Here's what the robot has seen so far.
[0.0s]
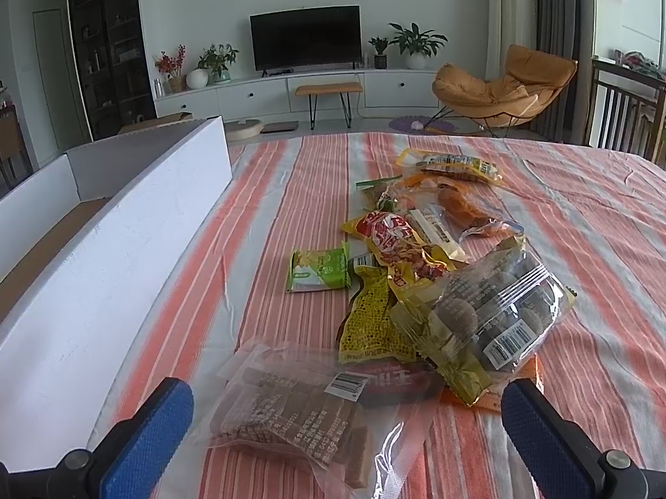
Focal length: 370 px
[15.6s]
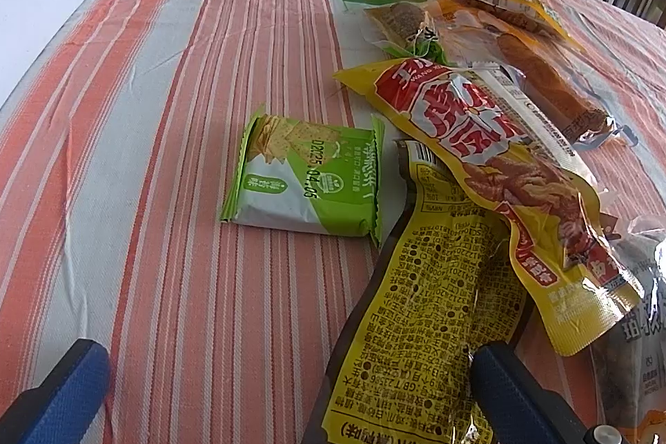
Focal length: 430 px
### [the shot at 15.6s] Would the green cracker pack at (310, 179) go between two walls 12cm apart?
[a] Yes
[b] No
a

